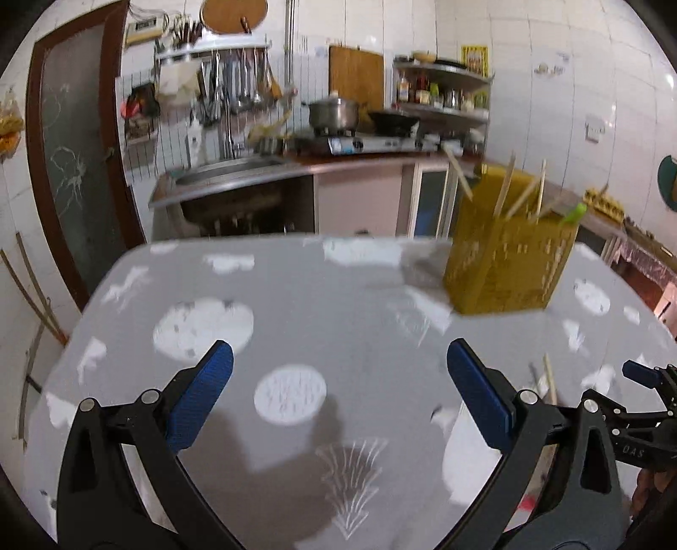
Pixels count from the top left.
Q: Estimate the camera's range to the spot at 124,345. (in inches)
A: 8.3 in.
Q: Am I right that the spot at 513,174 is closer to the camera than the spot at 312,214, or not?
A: Yes.
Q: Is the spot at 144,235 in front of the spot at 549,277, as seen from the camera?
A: No.
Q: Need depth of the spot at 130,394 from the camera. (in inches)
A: 6.5 in.
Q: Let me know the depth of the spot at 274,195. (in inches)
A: 39.3 in.
